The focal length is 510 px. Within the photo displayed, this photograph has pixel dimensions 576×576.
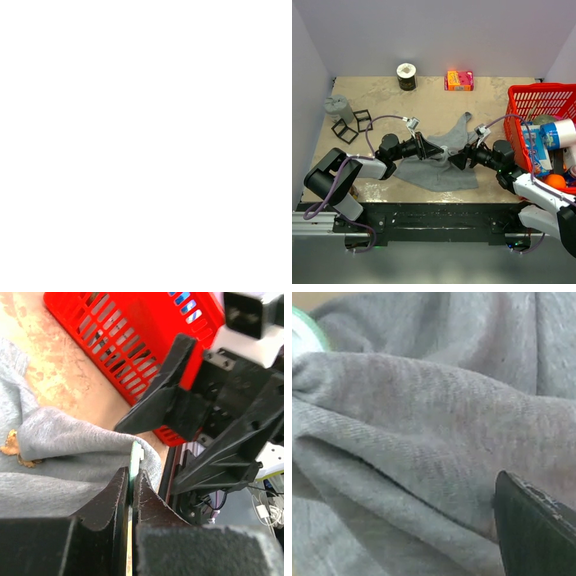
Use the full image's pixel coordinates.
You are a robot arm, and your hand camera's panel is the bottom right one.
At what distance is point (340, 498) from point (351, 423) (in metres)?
0.023

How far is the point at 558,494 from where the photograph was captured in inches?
6.74

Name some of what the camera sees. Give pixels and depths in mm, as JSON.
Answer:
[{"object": "pale green disc", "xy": [292, 327], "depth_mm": 140}]

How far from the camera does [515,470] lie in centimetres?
16.2

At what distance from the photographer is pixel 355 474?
0.454ft

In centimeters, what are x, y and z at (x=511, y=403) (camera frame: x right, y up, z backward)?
(2.4, 1.0, -16.2)

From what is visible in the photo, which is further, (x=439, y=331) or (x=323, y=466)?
(x=439, y=331)

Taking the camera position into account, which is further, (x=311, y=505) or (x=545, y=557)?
(x=311, y=505)

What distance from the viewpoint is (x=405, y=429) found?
144 millimetres

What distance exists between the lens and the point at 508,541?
0.135 metres

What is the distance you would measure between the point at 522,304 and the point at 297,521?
0.192 m

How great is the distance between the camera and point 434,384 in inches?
5.87

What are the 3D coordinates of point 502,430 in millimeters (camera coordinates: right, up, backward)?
(21, 1, -160)

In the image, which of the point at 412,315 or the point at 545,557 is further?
the point at 412,315

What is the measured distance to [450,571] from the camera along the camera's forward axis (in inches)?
6.14

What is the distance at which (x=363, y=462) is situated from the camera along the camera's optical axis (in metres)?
0.141

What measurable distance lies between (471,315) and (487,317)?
0.011 metres

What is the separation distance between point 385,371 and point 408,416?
1.4 cm
